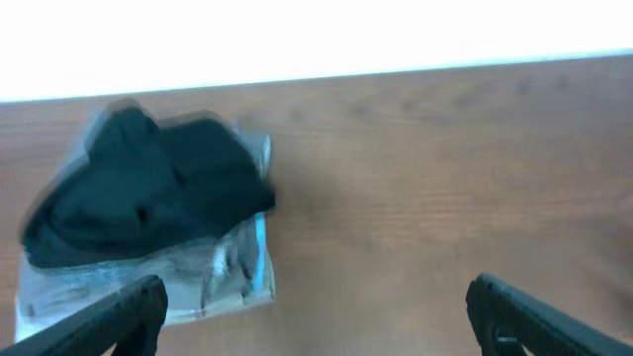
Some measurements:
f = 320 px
Moving straight along its axis, the tool tip reaches the level of the black garment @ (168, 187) after 20.8 cm.
For alignment with the black garment, the direction of travel is left.
